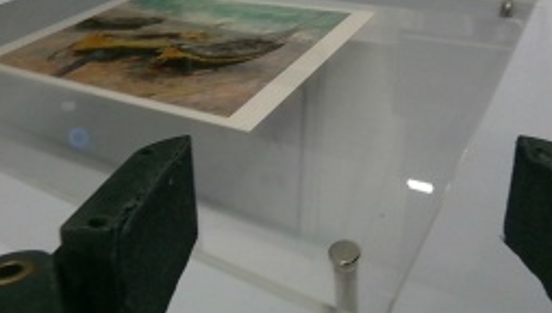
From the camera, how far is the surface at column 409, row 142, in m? About 0.217 m
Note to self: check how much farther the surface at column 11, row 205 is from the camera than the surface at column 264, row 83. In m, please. About 0.053 m
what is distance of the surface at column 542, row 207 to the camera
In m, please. About 0.084 m
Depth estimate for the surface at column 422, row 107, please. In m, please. About 0.228 m
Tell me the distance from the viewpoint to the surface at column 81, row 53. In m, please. About 0.251 m
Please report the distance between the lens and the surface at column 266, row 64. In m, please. About 0.217 m
